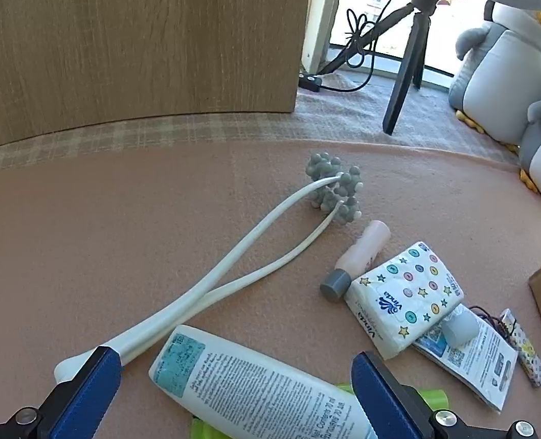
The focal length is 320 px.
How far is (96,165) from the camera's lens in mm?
250

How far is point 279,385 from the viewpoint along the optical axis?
13.5 centimetres

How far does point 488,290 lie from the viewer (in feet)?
0.767

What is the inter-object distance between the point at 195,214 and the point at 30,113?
0.223m

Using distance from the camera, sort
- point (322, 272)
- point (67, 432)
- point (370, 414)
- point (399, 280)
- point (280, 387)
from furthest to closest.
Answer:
1. point (322, 272)
2. point (399, 280)
3. point (280, 387)
4. point (370, 414)
5. point (67, 432)

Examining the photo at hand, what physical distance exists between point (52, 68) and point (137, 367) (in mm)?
282

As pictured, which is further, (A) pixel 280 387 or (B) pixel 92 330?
(B) pixel 92 330

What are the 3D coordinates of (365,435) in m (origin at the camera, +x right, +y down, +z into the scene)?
(0.049, 0.099, 0.118)

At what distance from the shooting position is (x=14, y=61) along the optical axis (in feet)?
0.669

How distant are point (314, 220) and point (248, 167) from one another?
0.239 ft

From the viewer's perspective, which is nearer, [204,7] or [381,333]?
[381,333]

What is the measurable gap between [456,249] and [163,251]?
251mm

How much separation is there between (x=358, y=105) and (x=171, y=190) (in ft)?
0.853

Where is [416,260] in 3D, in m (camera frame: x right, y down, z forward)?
(0.102, 0.025, 0.201)

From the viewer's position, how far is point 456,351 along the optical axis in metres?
0.185

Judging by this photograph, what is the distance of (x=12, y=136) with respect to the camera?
0.254 meters

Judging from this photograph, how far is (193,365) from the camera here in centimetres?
14.1

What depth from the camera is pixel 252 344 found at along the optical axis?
179 mm

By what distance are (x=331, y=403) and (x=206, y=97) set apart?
28.7 centimetres

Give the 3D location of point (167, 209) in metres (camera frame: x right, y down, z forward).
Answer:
(-0.077, -0.008, 0.230)

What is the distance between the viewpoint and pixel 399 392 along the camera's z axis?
0.080 meters

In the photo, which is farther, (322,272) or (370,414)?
(322,272)

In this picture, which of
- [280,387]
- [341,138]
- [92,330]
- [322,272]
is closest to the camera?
[280,387]
